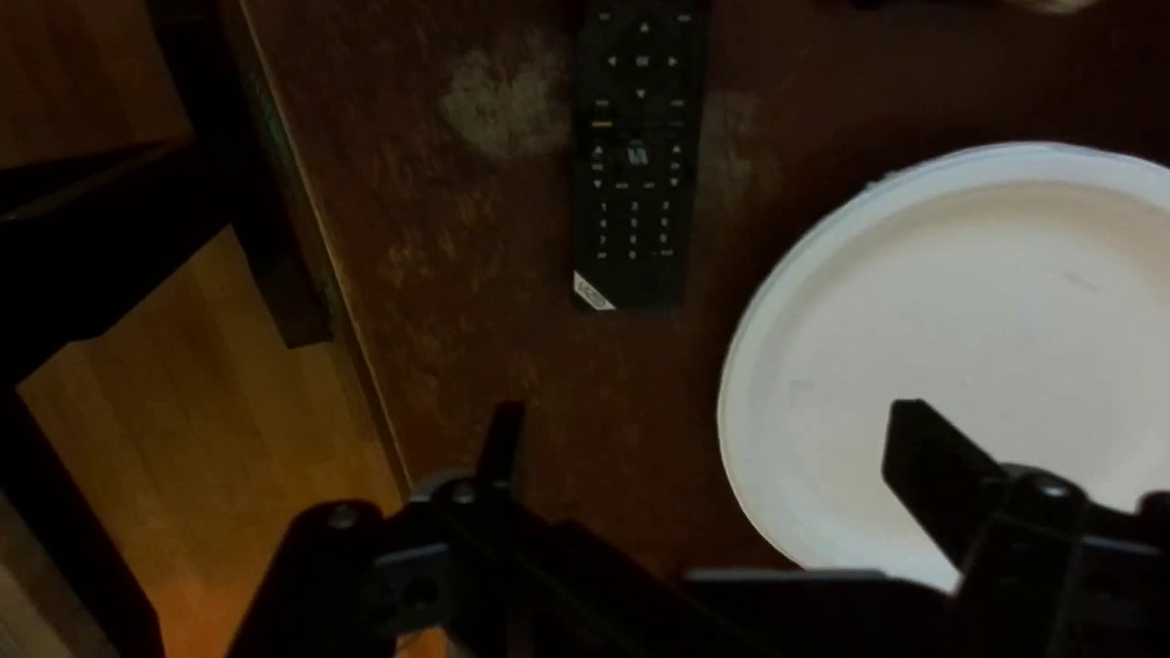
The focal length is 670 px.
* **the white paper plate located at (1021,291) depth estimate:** 33.2 cm.
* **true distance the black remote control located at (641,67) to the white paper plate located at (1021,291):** 21.9 cm.
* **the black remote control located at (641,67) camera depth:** 27.9 cm.
